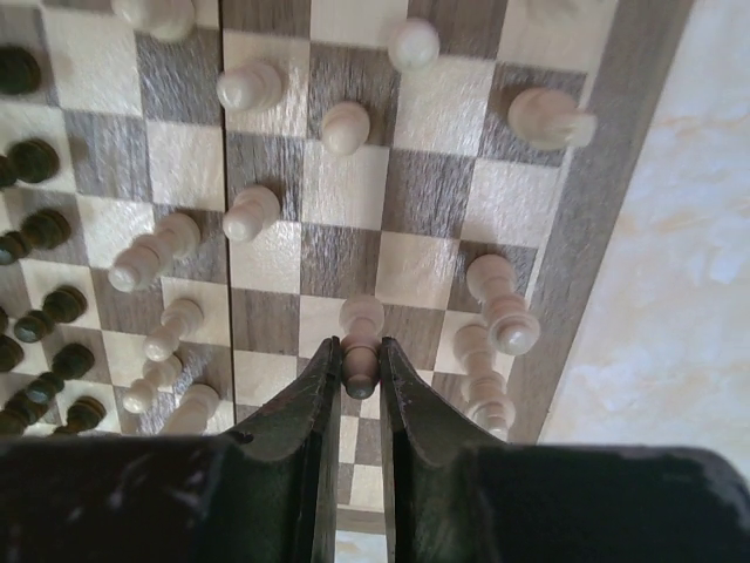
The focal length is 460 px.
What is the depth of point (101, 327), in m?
0.199
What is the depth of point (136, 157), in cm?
16.5
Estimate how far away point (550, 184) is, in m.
0.162
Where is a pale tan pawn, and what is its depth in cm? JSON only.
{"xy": [490, 275], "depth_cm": 16.5}
